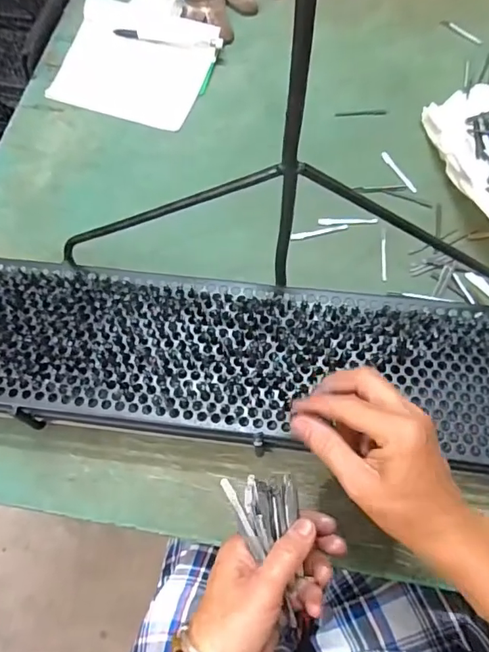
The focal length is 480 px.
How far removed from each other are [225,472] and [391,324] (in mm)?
203

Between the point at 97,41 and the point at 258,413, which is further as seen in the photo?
the point at 97,41

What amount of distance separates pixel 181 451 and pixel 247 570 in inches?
6.06

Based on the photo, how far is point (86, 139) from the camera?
0.619m

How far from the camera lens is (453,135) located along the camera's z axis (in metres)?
0.582

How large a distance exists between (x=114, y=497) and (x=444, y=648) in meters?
0.323

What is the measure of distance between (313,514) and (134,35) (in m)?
0.671

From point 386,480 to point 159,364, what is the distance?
8.34 inches

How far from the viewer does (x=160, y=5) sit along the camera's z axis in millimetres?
675

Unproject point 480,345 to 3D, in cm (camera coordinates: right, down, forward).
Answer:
(20.7, 1.7, 41.8)

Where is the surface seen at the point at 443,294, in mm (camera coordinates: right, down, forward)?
(217, -35, 518)

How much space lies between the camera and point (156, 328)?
1.408 ft

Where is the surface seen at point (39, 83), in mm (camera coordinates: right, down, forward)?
(-284, -337, 659)

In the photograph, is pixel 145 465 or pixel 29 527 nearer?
pixel 145 465

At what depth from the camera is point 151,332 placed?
42.8 cm

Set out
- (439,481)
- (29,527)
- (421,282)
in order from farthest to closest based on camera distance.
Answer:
1. (29,527)
2. (421,282)
3. (439,481)

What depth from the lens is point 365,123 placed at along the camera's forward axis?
0.614 m

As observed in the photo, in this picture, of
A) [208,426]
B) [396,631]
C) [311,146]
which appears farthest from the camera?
[311,146]

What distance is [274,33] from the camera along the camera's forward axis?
68.4cm

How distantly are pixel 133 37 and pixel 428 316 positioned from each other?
1.870ft

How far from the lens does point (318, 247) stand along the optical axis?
541 mm

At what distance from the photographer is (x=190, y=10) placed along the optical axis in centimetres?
71.0

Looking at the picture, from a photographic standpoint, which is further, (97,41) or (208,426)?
(97,41)
